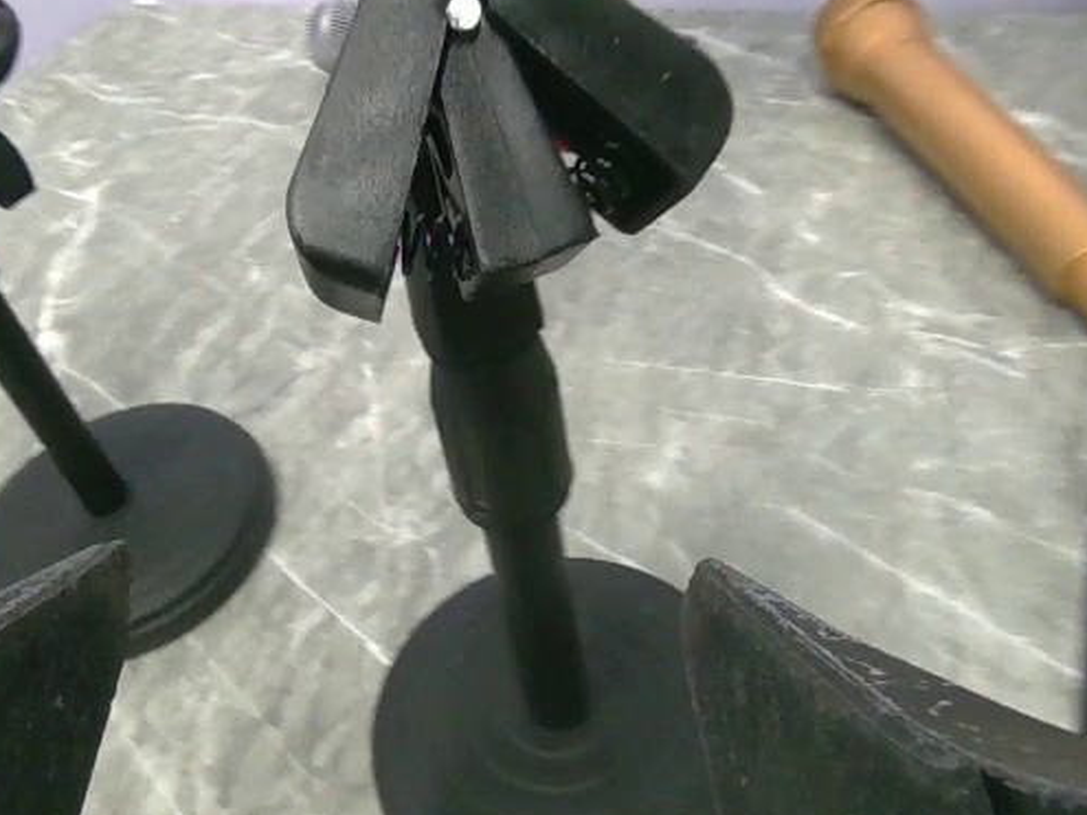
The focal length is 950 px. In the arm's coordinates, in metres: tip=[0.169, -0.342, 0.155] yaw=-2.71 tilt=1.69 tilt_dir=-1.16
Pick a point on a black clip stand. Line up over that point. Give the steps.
Black clip stand: pixel (152, 477)
Going straight down, the gripper lands at: (404, 573)
Offset right in the image: about -0.124 m
Offset up in the image: about 0.153 m
Image right, in the arm's axes = (cos(yaw), sin(yaw)) = (cos(-2.71), sin(-2.71)) = (-0.908, -0.418)
Image up, in the arm's axes = (-sin(yaw), cos(yaw)) = (0.418, -0.908)
Move = offset right * image right + offset up * image up = -0.124 * (-0.908, -0.418) + 0.153 * (0.418, -0.908) = (0.177, -0.087) m
Goal = tip + move = (0.169, -0.342) + (0.177, -0.087) = (0.346, -0.429) m
Distance to move = sqrt(0.177^2 + (-0.087)^2) = 0.197 m
Already lined up (within 0.02 m)? 0.197 >= 0.02, so no
